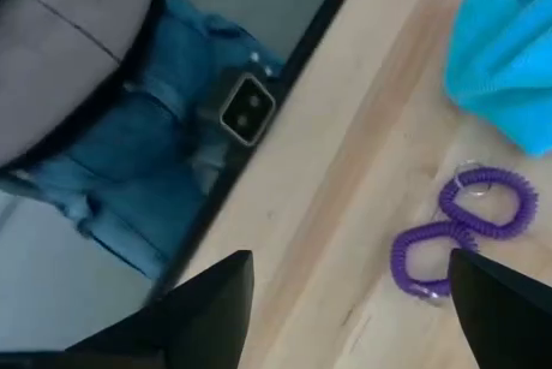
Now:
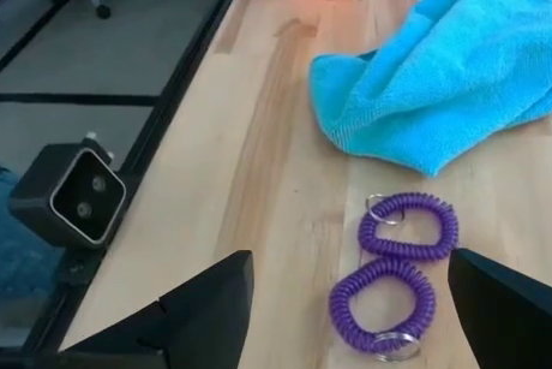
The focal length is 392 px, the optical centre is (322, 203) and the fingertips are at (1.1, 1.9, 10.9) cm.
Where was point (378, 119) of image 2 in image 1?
[494, 91]
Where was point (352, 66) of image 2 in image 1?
[502, 9]
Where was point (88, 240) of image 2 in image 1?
[243, 143]
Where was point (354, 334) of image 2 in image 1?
[400, 275]
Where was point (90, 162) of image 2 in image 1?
[250, 86]
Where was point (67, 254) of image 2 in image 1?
[231, 145]
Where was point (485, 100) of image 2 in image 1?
out of view
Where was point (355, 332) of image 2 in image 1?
[401, 273]
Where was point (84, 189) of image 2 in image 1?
[244, 105]
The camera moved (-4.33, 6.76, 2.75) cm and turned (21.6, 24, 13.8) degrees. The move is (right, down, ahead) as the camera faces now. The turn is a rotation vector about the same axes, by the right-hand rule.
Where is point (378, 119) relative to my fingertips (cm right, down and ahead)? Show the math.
In image 1: (494, 91)
Lens distortion: small
Without the rotation = (494, 91) rotated by (-21.6, -24, -13.8) degrees = (306, 231)
Shift in y = 231 - 119 = 112 px
Pixels from centre = 231 - 203 = 28 px
Depth = (focal length * move down - pixels from centre * move ahead) / shift = (392 * 6.76 - 28 * 2.75) / 112 = (2649.92 - 77) / 112 = 2572.92 / 112 = 23.0 cm
Right of the camera = (x - centre x) * depth / focal length = (378 - 322) * 23.0 / 392 = 3.3 cm
Down from the camera = (y - centre y) * depth / focal length = (119 - 203) * 23.0 / 392 = -4.9 cm
From the fingertips = (right, down, depth) - fingertips = (3.3, -4.9, 23.0) - (1.1, 1.9, 10.9) = (2.2, -6.8, 12.1) cm
Between the fingers? no
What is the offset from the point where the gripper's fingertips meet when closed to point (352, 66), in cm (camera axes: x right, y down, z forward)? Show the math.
In image 1: (502, 9)
Lens distortion: small
Without the rotation = (502, 9) rotated by (-21.6, -24, -13.8) degrees = (292, 166)
Shift in y = 166 - 66 = 100 px
Pixels from centre = 166 - 203 = -37 px
Depth = (focal length * move down - pixels from centre * move ahead) / shift = (392 * 6.76 - (-37) * 2.75) / 100 = (2649.92 - (-101.75)) / 100 = 2751.67 / 100 = 27.5 cm
Right of the camera = (x - centre x) * depth / focal length = (352 - 322) * 27.5 / 392 = 2.1 cm
Down from the camera = (y - centre y) * depth / focal length = (66 - 203) * 27.5 / 392 = -9.6 cm
From the fingertips = (right, down, depth) - fingertips = (2.1, -9.6, 27.5) - (1.1, 1.9, 10.9) = (1.0, -11.5, 16.6) cm
Between the fingers? no
